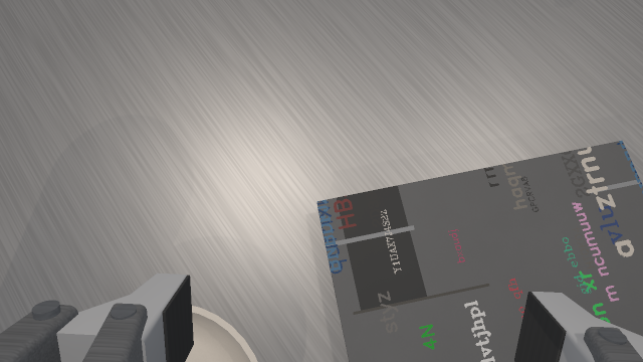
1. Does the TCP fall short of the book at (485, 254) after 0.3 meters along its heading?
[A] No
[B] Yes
[A]
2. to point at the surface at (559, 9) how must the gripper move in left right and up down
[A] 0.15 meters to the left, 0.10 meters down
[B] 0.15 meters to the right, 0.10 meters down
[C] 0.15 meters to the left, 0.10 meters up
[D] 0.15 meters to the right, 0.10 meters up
[D]
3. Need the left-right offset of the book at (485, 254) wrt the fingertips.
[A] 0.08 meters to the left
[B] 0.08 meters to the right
[B]
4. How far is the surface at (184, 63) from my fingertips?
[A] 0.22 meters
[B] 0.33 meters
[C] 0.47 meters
[A]
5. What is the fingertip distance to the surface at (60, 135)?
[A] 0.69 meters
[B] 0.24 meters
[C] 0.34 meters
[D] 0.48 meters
[B]
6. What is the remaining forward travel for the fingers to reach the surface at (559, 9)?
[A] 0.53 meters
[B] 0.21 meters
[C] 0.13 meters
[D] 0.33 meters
[B]
